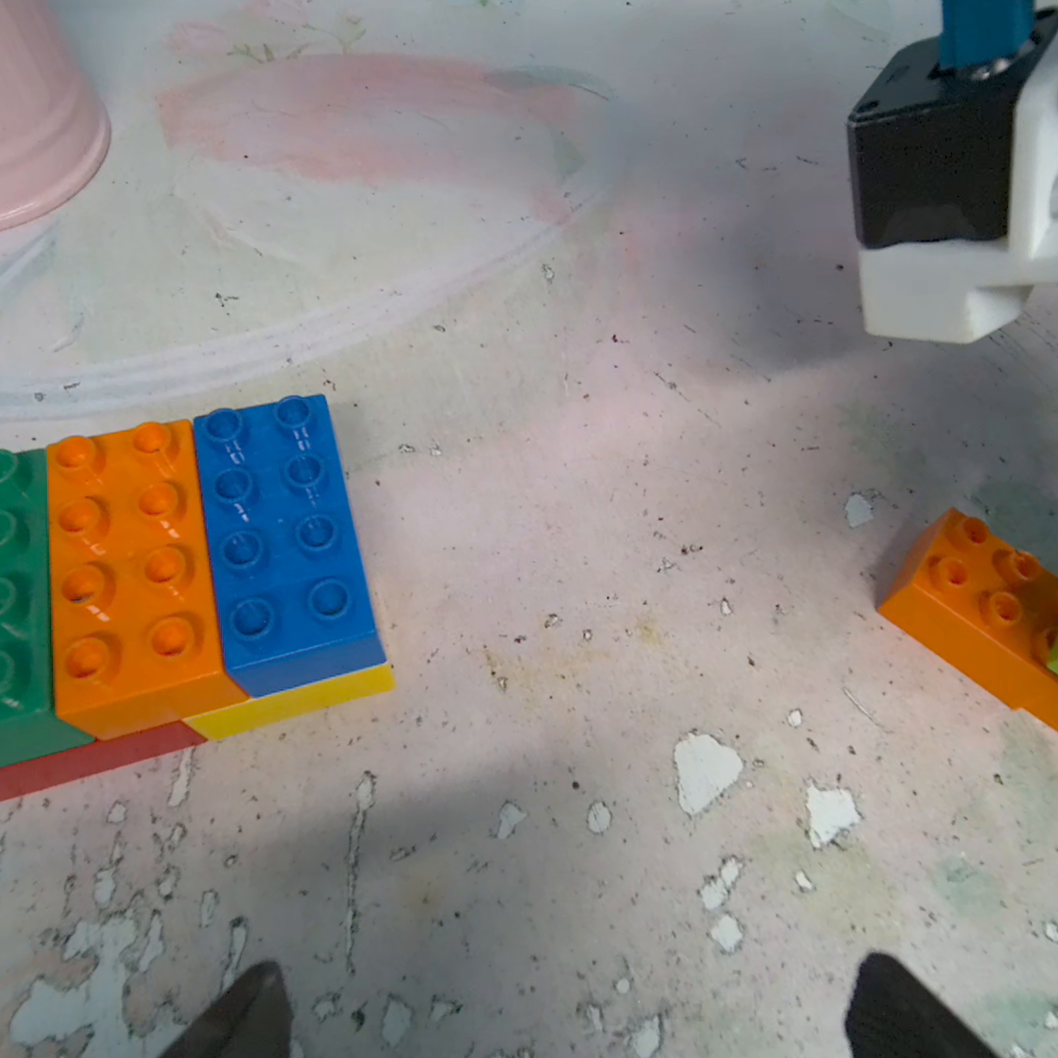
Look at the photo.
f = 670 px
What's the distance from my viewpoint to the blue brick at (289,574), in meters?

Around 0.15 meters.

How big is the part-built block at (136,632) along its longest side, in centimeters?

Around 6 centimeters.

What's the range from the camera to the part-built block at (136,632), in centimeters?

Around 14 centimeters.

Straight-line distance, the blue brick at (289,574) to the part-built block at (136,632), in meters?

Around 0.03 meters.

